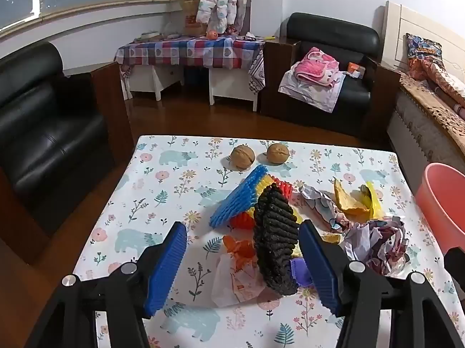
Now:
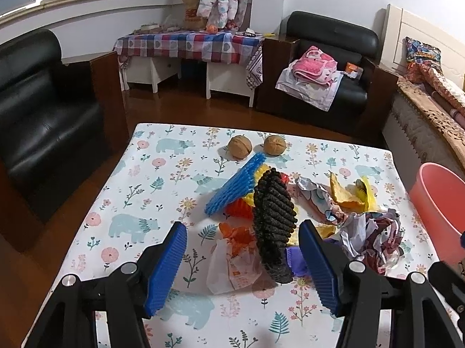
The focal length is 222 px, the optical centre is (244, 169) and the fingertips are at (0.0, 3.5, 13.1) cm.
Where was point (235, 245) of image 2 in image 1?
[239, 259]
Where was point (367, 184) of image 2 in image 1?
[372, 189]
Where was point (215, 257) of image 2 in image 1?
[219, 272]
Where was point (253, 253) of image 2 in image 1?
[256, 267]
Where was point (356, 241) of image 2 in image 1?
[360, 252]
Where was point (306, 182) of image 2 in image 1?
[310, 190]
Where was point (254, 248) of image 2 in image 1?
[258, 261]
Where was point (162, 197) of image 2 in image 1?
[166, 211]
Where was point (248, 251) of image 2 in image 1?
[252, 265]
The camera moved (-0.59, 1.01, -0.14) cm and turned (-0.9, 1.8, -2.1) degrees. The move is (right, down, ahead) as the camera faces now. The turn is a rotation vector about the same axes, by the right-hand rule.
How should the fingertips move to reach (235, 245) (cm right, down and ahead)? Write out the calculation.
In image 1: (239, 259)
Lens distortion: too large to triangulate
Depth ≈ 19.7 cm
Right of the camera ≈ -0.8 cm
Down from the camera ≈ 7.0 cm
Offset = (right, down, depth) - fingertips = (-0.8, 7.0, 19.7) - (0.0, 3.5, 13.1) = (-0.8, 3.5, 6.6) cm
Would the fingertips close on that exact spot? no
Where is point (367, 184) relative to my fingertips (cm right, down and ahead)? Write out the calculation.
In image 1: (372, 189)
Lens distortion: too large to triangulate
Depth ≈ 30.3 cm
Right of the camera ≈ 19.0 cm
Down from the camera ≈ 2.3 cm
Offset = (right, down, depth) - fingertips = (19.0, 2.3, 30.3) - (0.0, 3.5, 13.1) = (19.0, -1.2, 17.2) cm
Would the fingertips close on that exact spot? no
